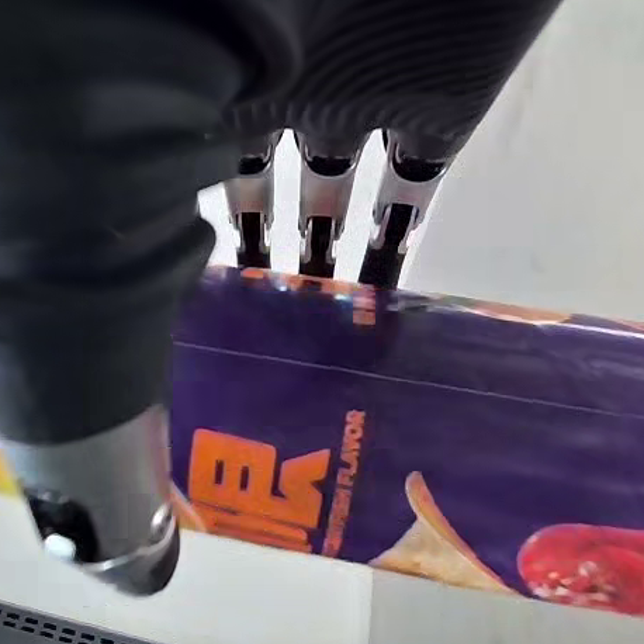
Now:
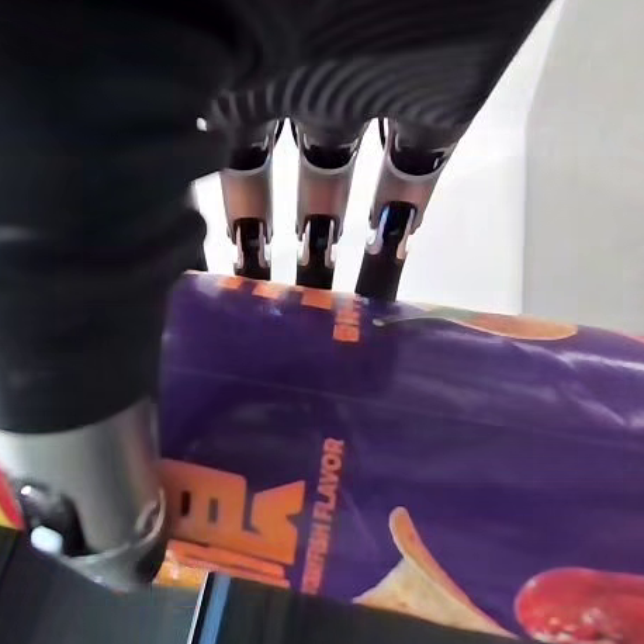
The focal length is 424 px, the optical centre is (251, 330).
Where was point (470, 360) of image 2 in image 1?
moved
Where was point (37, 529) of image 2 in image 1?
on the gripper
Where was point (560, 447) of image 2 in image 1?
moved
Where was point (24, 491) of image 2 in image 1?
on the gripper
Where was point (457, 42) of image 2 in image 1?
on the gripper
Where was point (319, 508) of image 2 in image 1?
moved
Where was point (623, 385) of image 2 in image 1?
moved
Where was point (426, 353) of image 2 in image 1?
moved
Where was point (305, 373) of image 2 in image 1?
moved
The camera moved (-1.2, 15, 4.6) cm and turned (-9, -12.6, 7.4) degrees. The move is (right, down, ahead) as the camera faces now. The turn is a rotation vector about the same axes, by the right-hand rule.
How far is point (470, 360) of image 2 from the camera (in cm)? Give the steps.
In image 1: it moved, so can't triangulate
Depth by eye ~ 9.6 cm
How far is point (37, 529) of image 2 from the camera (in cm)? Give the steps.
In image 1: it moves with the camera, so can't triangulate
Depth by eye ~ 7.4 cm
